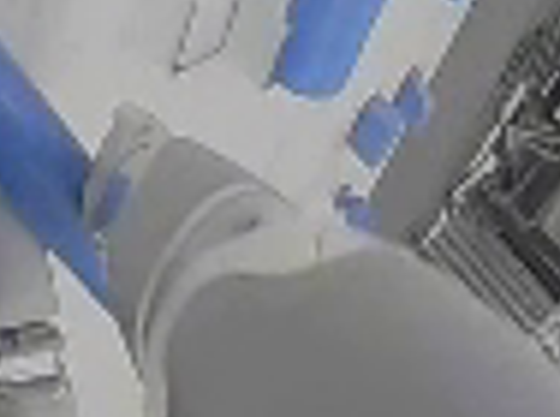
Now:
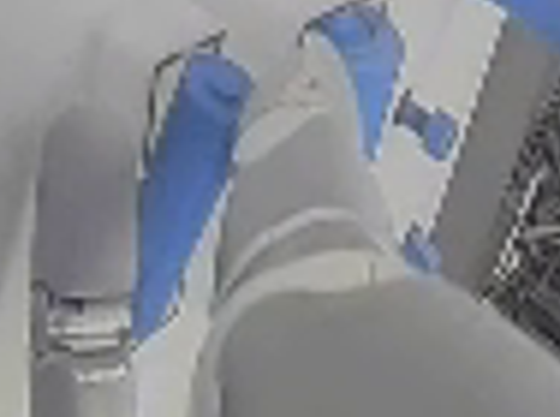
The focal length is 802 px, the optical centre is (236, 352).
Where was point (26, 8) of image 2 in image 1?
out of view
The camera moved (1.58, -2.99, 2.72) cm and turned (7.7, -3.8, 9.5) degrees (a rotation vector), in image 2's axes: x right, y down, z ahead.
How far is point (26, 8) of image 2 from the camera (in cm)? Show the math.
Same point in image 1: out of view, so can't triangulate
Estimated depth ≈ 11.3 cm
